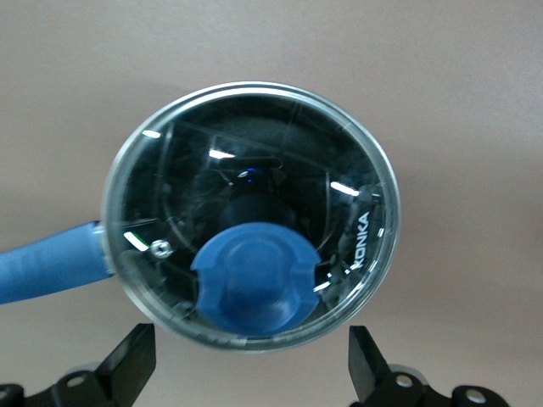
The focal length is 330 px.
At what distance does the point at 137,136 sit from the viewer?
172 millimetres

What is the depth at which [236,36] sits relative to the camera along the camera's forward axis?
237 mm

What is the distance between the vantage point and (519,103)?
274 mm

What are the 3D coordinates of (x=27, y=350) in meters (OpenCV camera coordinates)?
(-0.237, 0.138, 0.314)

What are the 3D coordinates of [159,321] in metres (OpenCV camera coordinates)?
(-0.075, 0.075, 0.215)

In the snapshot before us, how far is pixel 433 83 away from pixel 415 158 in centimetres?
6.1

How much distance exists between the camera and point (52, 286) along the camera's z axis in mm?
198

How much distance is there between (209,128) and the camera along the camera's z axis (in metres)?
0.18

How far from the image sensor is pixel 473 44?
10.01 inches

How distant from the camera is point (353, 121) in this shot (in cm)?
19.0

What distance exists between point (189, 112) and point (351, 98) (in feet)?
0.46

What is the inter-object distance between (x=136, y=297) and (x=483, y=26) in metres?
0.32

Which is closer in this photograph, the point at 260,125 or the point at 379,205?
the point at 260,125

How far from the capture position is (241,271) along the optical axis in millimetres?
156

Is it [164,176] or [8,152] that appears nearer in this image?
[164,176]

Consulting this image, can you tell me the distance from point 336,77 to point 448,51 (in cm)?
9.1

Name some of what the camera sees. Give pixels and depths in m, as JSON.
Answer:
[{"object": "blue knob", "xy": [254, 284], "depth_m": 0.158}]

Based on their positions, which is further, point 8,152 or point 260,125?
point 8,152
